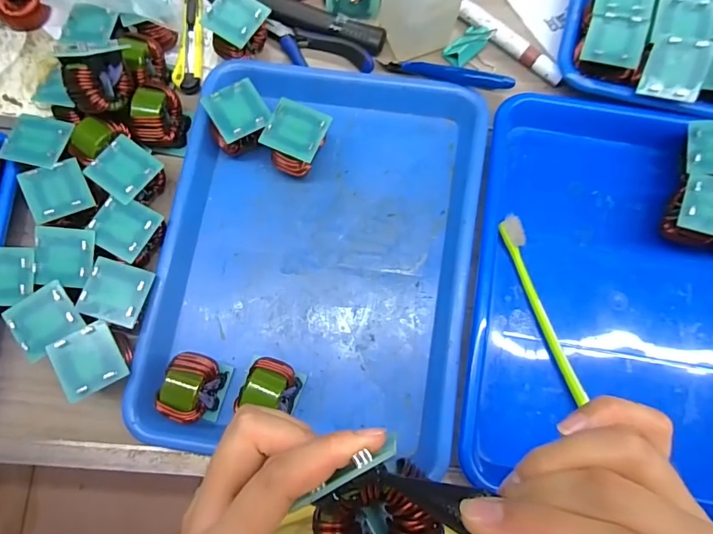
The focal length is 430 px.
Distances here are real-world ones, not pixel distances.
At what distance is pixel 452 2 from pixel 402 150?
12.3 centimetres

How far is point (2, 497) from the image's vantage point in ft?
3.18

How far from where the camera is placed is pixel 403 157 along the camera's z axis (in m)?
0.39

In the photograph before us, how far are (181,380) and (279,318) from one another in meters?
0.09

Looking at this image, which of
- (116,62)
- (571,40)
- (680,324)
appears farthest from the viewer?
(571,40)

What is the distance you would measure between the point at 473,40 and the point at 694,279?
11.21 inches

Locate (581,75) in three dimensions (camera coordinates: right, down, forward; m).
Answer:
(0.195, -0.167, 0.400)

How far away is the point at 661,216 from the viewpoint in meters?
0.39

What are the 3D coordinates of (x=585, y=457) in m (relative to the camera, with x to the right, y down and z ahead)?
(0.070, 0.059, 0.135)

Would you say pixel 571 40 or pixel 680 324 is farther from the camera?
pixel 571 40

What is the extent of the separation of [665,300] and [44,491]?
1.27 m

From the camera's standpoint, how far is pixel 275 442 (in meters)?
0.16

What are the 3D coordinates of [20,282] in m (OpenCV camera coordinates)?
(-0.256, 0.012, 0.310)

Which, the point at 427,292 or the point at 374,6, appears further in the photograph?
the point at 374,6

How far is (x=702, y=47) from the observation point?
0.38m

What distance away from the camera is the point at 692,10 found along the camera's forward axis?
402 millimetres

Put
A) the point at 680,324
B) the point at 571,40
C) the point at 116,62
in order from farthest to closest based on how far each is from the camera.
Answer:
the point at 571,40 → the point at 680,324 → the point at 116,62

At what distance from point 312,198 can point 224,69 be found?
13.7 centimetres

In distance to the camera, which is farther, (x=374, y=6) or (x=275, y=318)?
(x=374, y=6)

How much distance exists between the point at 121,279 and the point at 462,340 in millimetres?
264

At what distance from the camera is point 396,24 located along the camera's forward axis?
0.40 meters

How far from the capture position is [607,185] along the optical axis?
40.4 centimetres

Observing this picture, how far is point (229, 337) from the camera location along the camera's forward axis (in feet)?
1.15
